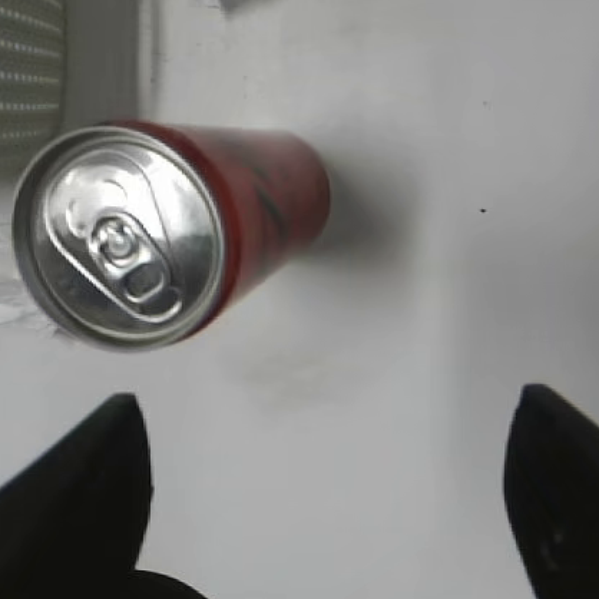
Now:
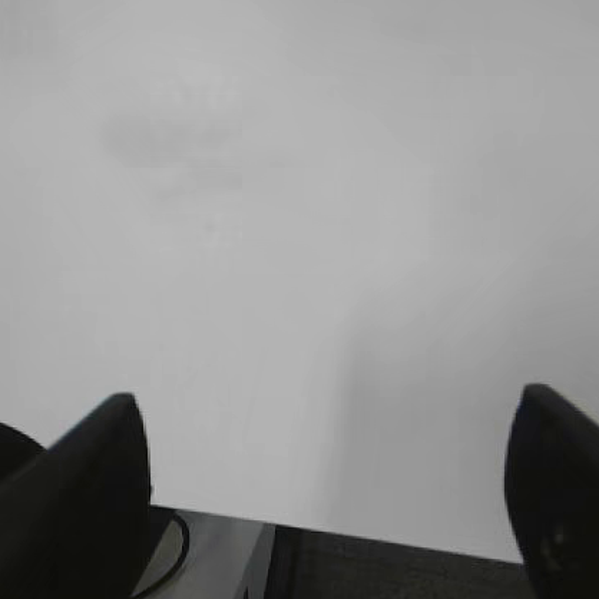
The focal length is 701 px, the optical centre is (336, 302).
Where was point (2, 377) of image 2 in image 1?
[174, 546]
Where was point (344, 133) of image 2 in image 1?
[407, 366]
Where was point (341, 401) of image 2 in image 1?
[424, 560]
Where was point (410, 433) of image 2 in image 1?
[480, 583]
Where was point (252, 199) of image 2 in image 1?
[343, 416]
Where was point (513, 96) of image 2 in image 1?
[537, 333]
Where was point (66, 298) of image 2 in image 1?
[215, 491]
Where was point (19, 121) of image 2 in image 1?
[172, 370]
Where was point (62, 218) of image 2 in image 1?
[207, 435]
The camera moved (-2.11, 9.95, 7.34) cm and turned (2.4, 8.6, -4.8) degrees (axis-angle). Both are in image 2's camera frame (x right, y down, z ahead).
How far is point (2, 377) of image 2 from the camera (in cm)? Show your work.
Same point in image 1: (174, 546)
Lens distortion: small
Corrected for the turn = (174, 546) rotated by (-2.4, -8.6, 4.8) degrees = (32, 573)
Disparity in y = 573 - 377 = 196 px
Pixels from centre = 573 - 302 = 271 px
Depth = (focal length · move down - pixels from centre · move ahead) / disparity = (701 · 9.95 - 271 · 7.34) / 196 = (6974.95 - 1989.14) / 196 = 4985.81 / 196 = 25.4 cm
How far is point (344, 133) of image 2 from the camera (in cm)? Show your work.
Same point in image 1: (407, 366)
Lens distortion: small
Corrected for the turn = (407, 366) rotated by (-2.4, -8.6, 4.8) degrees = (295, 397)
Disparity in y = 397 - 133 = 264 px
Pixels from centre = 397 - 302 = 95 px
Depth = (focal length · move down - pixels from centre · move ahead) / disparity = (701 · 9.95 - 95 · 7.34) / 264 = (6974.95 - 697.3) / 264 = 6277.65 / 264 = 23.8 cm
